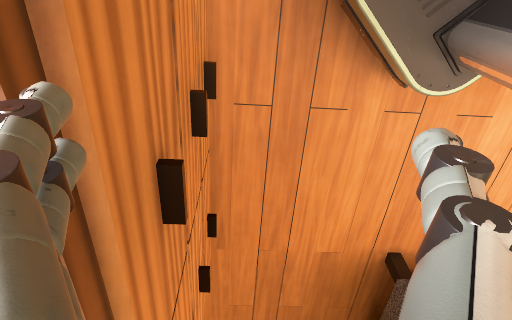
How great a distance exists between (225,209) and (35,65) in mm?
1146

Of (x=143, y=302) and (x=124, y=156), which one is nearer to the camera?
(x=124, y=156)

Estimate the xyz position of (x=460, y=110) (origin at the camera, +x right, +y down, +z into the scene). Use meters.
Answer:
(0.710, -0.172, 1.105)

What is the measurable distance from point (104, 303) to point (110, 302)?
0.014 meters

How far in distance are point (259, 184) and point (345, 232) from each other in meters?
0.461

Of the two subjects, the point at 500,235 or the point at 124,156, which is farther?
the point at 124,156

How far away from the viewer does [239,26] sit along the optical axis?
94.9 cm

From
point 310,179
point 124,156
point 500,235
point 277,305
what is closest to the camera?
point 500,235

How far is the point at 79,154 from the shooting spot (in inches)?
4.92

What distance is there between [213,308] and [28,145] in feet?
5.779

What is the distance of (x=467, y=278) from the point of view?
0.063m

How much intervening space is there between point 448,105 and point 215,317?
147.8 cm

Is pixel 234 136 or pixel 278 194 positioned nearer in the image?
pixel 234 136

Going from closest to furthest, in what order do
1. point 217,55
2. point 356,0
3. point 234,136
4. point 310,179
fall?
point 356,0 < point 217,55 < point 234,136 < point 310,179

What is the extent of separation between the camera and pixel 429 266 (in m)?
0.070

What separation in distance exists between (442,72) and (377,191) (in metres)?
0.607

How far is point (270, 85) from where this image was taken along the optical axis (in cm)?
104.5

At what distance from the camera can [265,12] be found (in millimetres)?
931

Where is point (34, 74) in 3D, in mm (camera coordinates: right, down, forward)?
(-137, -53, 197)

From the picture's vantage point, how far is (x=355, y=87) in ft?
3.459

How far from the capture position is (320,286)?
1581mm

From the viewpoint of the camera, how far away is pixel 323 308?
65.95 inches

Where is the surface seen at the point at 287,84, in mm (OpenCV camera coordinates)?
(103, -248, 1044)
